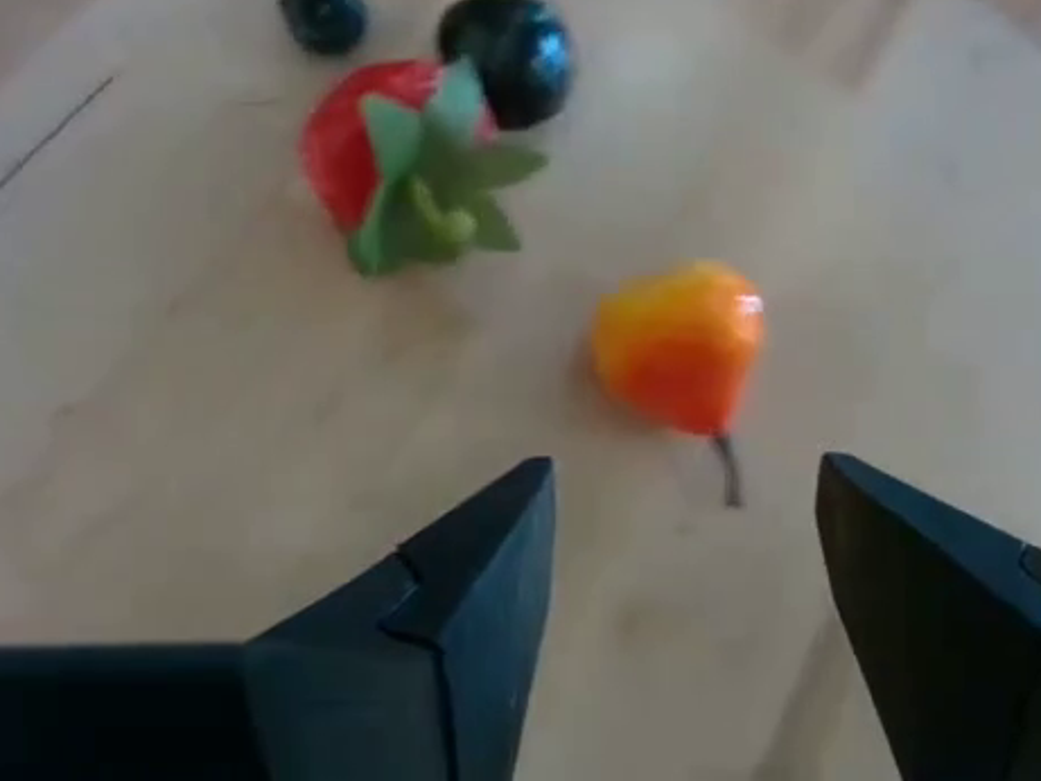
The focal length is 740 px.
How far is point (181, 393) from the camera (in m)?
0.122
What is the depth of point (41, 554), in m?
0.113
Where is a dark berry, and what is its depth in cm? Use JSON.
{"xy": [324, 5], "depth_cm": 13.1}
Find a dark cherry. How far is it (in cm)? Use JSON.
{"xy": [504, 28], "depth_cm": 12.8}
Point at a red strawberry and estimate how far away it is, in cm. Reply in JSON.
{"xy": [337, 156], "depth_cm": 11.4}
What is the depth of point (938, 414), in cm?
16.0
